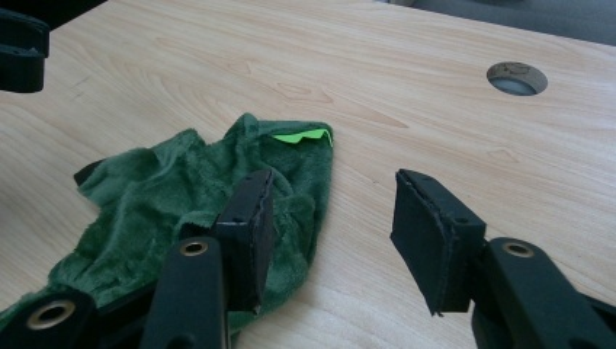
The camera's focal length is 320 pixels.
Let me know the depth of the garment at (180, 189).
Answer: approx. 22.2 centimeters
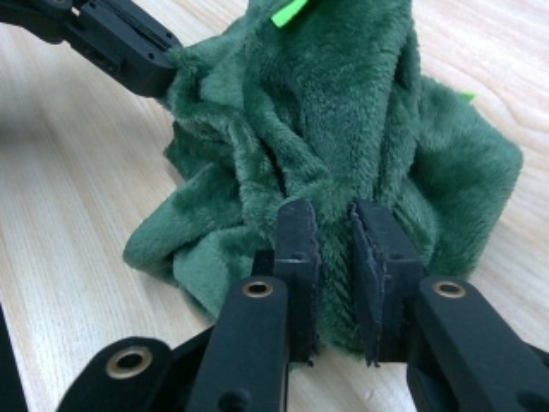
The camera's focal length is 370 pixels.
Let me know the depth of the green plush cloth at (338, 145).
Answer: approx. 9.6 centimeters
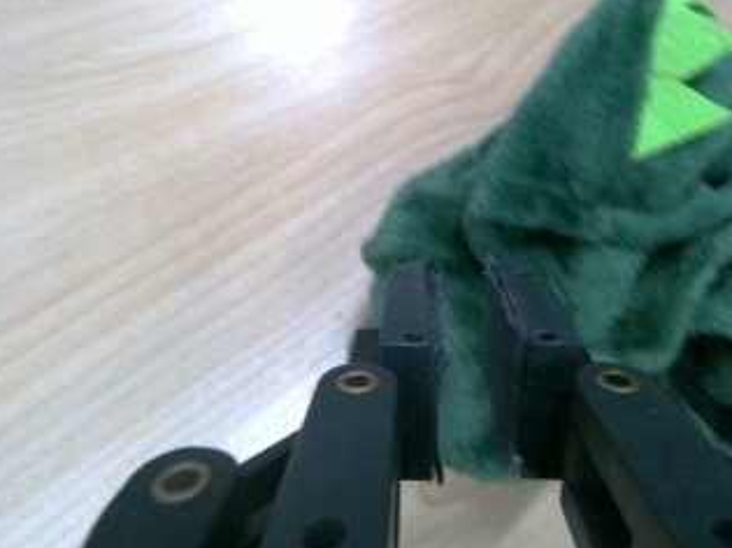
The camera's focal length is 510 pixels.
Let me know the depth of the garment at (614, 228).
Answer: approx. 13.3 centimeters
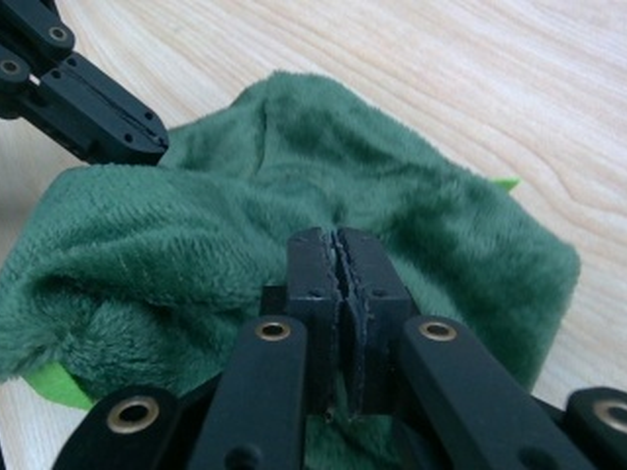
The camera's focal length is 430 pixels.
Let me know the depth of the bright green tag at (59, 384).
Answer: approx. 9.0 centimeters
